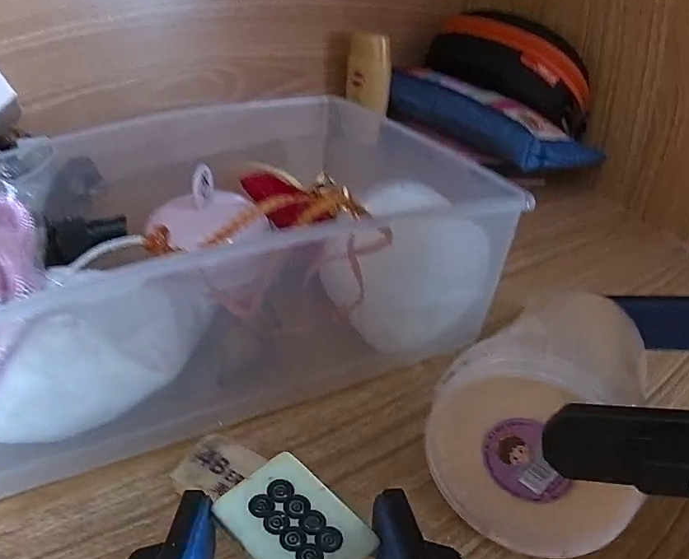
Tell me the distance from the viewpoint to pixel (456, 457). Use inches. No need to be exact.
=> 5
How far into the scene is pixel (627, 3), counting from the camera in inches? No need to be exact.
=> 13
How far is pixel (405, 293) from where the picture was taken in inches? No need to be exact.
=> 7
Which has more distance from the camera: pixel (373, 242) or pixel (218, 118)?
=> pixel (218, 118)
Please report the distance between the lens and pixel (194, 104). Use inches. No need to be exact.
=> 15
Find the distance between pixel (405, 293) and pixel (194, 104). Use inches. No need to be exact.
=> 11
